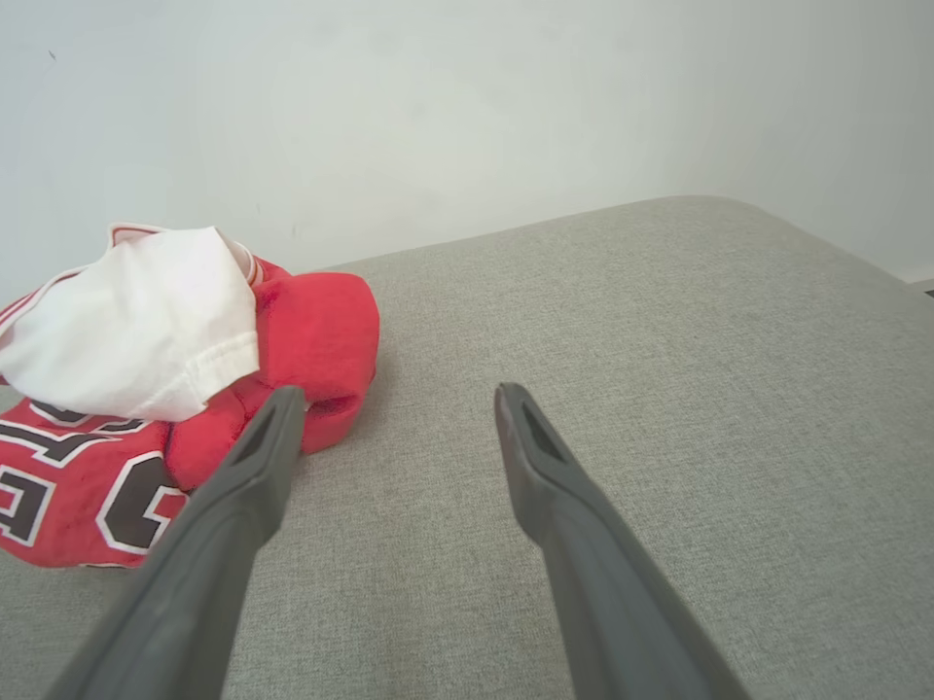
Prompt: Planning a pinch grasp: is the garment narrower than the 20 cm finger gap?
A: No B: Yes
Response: B

